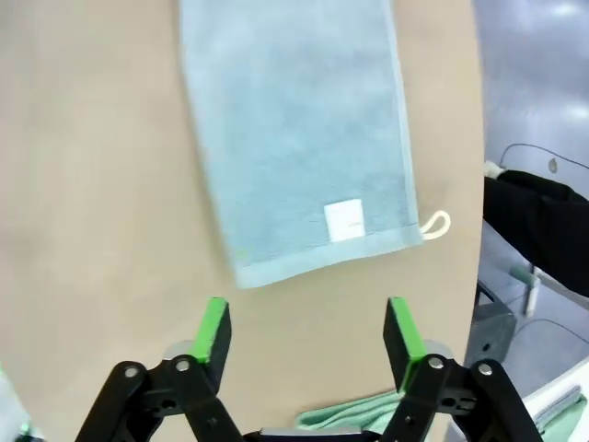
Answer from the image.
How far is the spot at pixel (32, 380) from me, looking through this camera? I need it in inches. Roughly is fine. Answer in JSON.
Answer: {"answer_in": 11}
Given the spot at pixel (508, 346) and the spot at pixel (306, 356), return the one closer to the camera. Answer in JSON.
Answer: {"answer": "spot at pixel (306, 356)"}
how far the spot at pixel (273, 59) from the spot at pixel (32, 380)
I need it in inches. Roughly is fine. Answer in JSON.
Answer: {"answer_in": 18}
